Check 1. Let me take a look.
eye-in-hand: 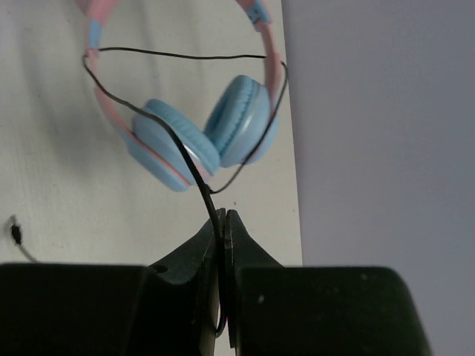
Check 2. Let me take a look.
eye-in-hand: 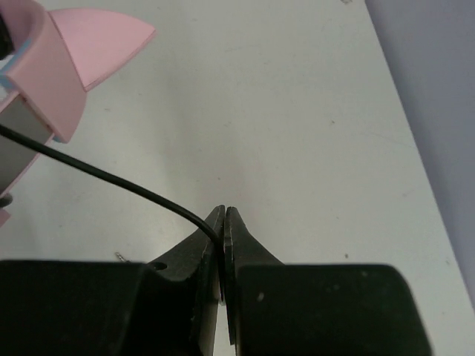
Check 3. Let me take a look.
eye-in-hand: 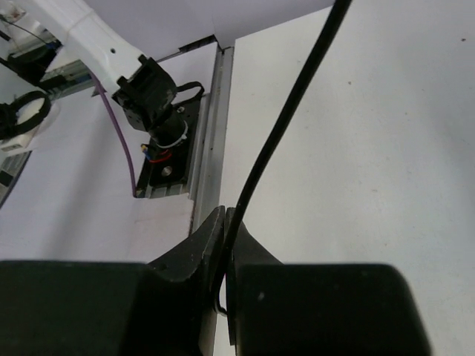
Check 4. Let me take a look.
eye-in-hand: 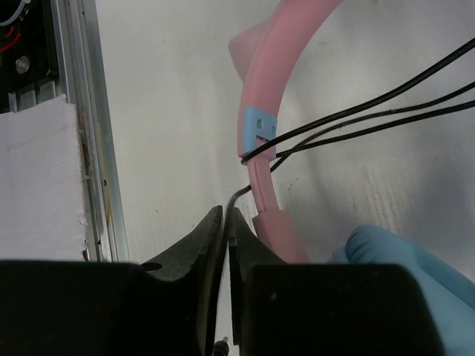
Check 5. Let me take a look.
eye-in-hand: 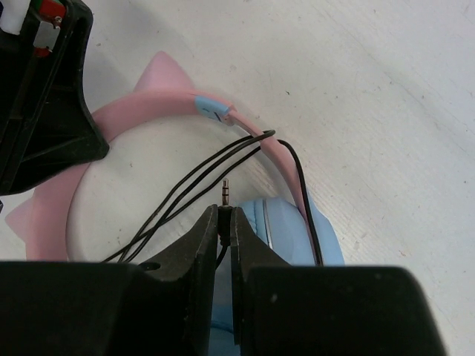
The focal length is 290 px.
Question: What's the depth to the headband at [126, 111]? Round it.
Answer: about 19 cm

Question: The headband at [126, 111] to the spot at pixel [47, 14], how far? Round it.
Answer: about 10 cm

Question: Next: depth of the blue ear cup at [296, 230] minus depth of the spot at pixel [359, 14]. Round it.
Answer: about -6 cm

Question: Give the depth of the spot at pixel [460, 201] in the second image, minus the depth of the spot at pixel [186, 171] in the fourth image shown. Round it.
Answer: 23 cm

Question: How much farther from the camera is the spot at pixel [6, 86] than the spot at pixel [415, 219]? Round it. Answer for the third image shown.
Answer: about 106 cm

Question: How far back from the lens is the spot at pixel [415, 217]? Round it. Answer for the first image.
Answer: about 55 cm

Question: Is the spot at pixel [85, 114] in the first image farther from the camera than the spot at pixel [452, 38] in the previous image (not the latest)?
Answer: yes

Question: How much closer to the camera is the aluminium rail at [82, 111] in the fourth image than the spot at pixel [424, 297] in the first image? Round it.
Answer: 26 cm

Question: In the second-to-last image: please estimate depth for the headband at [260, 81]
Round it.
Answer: about 14 cm

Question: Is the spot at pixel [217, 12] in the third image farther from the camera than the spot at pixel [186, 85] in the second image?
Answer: yes

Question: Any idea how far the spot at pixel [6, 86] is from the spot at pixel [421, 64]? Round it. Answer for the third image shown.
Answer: about 169 cm

